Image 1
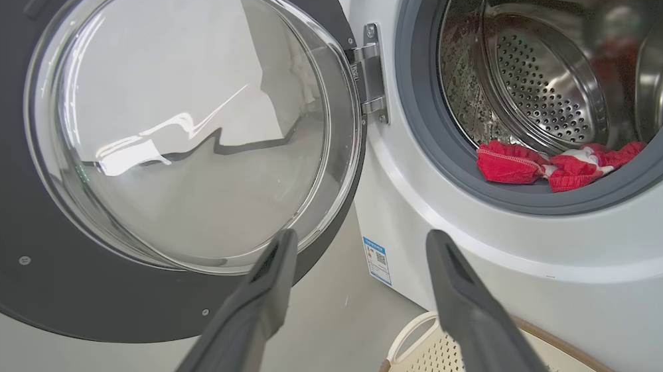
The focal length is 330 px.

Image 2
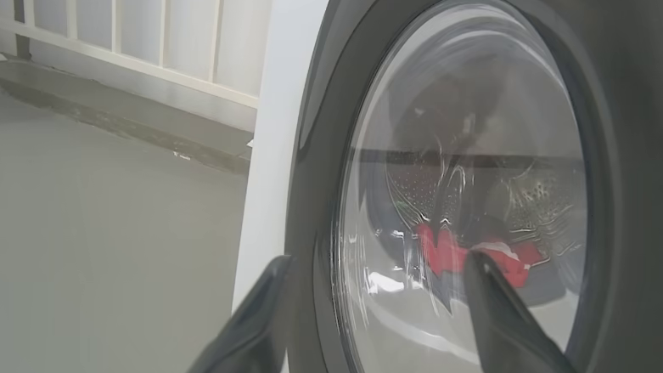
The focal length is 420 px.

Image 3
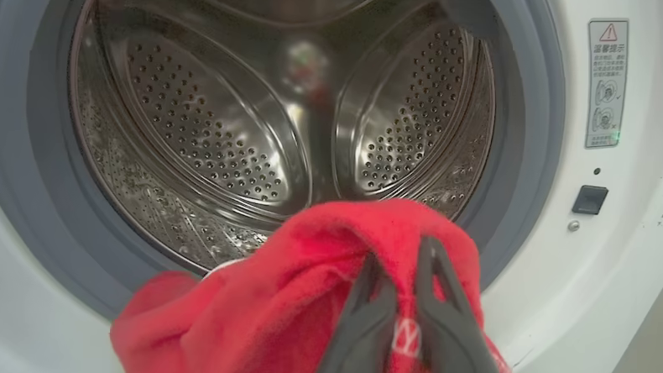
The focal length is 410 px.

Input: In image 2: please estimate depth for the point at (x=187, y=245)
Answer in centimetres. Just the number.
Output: 106.4
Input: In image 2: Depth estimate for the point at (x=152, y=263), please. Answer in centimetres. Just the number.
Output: 97.2
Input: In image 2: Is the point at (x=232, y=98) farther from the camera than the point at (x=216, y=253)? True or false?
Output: True.
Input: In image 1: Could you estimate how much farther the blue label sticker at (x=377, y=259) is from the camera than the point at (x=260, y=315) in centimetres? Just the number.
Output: 61.1
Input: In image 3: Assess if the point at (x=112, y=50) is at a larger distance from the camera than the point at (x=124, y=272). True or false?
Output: True.
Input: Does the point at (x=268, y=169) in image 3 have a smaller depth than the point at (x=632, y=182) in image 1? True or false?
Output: False.
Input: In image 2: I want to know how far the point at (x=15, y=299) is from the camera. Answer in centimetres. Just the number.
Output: 79.6
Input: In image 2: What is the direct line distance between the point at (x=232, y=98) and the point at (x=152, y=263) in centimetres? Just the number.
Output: 76.8
